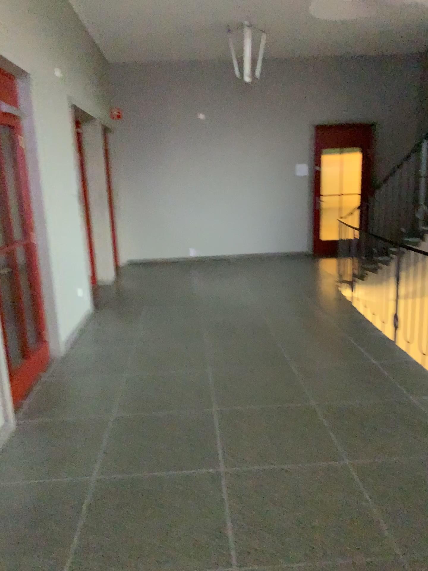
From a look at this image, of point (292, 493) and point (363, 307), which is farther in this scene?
point (363, 307)

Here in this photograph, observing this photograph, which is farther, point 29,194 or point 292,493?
point 29,194

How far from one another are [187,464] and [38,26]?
3683mm

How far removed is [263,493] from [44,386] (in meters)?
2.05

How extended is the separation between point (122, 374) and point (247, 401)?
1114 mm

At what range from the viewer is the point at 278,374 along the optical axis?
3.77 meters

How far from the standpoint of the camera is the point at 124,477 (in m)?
2.52

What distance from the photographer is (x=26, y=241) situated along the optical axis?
3668 mm

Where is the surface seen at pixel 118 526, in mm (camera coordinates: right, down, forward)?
(-436, 1136, 2174)

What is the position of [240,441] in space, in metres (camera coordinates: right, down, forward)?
(0.17, 0.98, 2.84)

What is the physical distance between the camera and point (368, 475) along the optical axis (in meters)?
2.48

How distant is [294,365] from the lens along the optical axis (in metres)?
3.93

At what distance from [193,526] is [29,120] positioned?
10.4 ft

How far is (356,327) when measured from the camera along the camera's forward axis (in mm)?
4781

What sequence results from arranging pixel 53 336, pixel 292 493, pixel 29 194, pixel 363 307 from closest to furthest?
pixel 292 493 → pixel 29 194 → pixel 53 336 → pixel 363 307

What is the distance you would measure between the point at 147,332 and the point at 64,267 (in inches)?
41.2

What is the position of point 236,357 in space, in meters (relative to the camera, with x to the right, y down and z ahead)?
(0.20, 0.68, 4.16)

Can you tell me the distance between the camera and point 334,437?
2.86 meters

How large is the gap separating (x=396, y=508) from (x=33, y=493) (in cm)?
179

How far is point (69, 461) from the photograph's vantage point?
2670 mm

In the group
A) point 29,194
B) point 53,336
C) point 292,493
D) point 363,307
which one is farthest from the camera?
point 363,307

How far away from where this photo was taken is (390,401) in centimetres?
327
